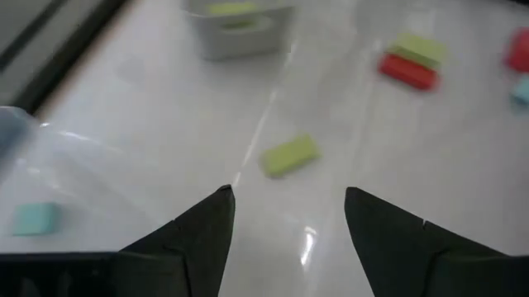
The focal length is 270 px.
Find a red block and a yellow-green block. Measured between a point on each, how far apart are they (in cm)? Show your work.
Red block: pixel (402, 69), depth: about 34.6 cm
Yellow-green block: pixel (417, 49), depth: about 34.0 cm
Difference in the image plane: about 3.0 cm
Depth difference = 34.6 - 34.0 = 0.6 cm
Distance = sqrt(difference in the image plane^2 + depth difference^2) = sqrt(3.0^2 + 0.6^2) = 3.1 cm
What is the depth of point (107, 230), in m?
0.27
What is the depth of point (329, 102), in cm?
33.8
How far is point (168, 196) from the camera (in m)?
0.29
